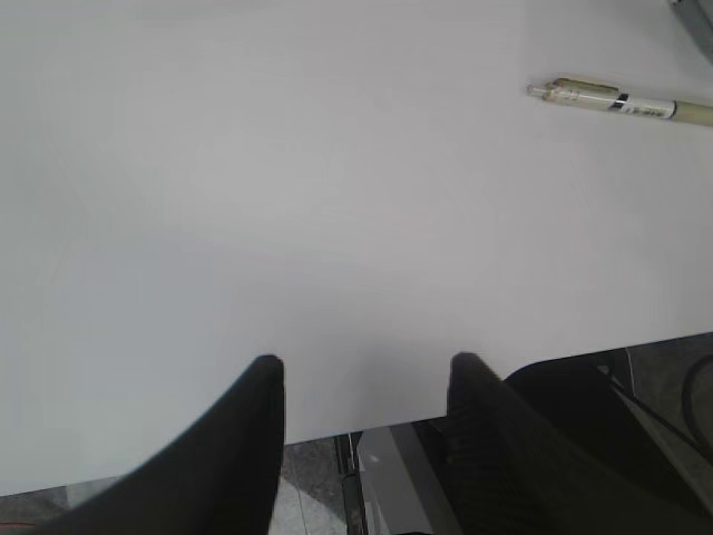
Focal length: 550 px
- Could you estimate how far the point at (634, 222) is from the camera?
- approximately 36.3 cm
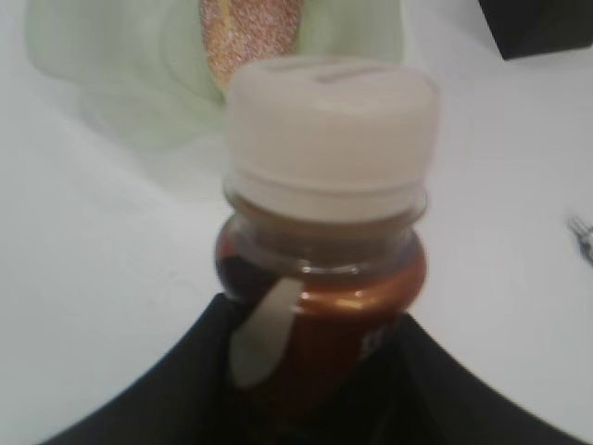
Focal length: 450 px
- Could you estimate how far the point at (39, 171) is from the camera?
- approximately 27.3 cm
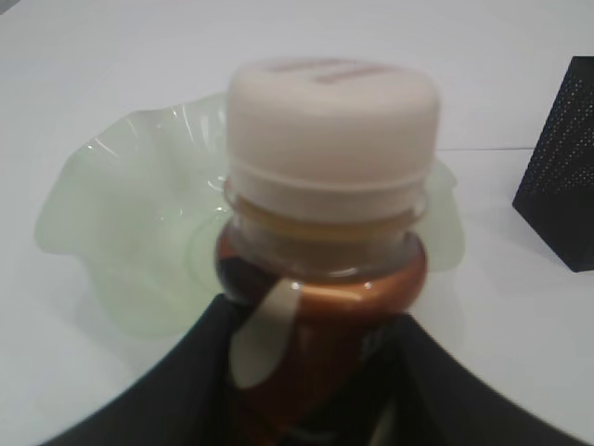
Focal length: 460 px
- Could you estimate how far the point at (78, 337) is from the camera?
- approximately 23.0 cm
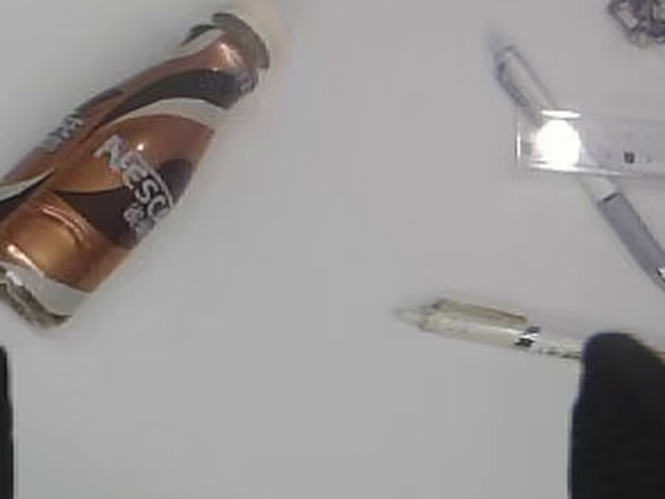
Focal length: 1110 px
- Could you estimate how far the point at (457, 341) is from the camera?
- approximately 50.6 cm
